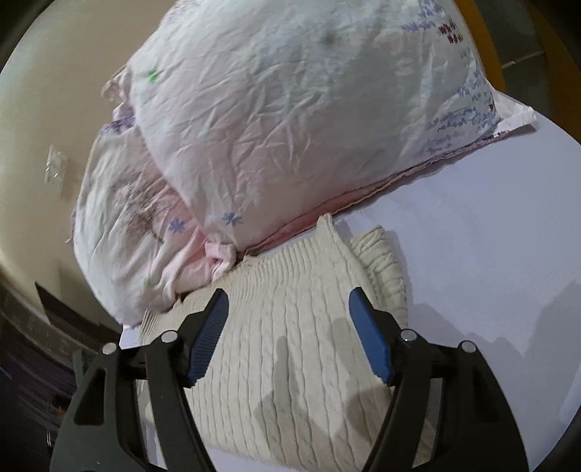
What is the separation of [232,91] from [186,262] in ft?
0.851

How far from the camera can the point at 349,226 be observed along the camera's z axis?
0.225 m

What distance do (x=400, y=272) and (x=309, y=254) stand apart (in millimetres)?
95

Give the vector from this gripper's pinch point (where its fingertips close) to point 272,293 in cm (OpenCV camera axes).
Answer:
(-2.1, 2.0, 8.9)

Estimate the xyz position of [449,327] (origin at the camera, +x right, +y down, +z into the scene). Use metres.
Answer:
(0.105, 0.060, 0.112)

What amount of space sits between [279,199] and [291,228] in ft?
0.156

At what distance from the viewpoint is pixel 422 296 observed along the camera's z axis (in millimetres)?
139

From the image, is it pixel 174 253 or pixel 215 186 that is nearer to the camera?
pixel 215 186

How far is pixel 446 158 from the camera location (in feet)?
0.607

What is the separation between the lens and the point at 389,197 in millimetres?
213

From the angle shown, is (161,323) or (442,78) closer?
(442,78)

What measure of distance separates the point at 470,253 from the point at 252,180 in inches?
8.03

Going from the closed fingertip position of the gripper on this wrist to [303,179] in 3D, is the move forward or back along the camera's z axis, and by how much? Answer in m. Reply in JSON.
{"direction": "forward", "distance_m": 0.079}

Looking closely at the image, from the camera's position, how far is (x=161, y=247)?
0.314 meters

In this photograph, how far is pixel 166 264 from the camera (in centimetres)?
32.4

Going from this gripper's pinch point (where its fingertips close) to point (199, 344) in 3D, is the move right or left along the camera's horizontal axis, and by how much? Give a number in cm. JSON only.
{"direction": "left", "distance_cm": 3.7}

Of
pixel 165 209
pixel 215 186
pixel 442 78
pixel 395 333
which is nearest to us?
pixel 395 333

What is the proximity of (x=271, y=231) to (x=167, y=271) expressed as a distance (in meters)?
0.200

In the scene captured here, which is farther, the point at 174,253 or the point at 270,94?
the point at 174,253

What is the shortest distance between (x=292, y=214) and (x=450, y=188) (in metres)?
0.169

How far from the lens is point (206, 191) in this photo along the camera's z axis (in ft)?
0.754

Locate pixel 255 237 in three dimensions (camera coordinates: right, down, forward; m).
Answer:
(-0.045, 0.001, 0.273)

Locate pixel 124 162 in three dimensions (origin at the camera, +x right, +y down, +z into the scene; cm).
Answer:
(-26.0, -11.6, 25.9)

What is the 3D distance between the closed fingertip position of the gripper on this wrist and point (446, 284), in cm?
11.1

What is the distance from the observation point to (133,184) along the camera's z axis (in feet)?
0.897

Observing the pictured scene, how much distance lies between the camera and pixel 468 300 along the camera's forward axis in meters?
0.112

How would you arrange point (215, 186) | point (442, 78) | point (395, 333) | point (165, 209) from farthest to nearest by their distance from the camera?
point (165, 209) → point (215, 186) → point (442, 78) → point (395, 333)
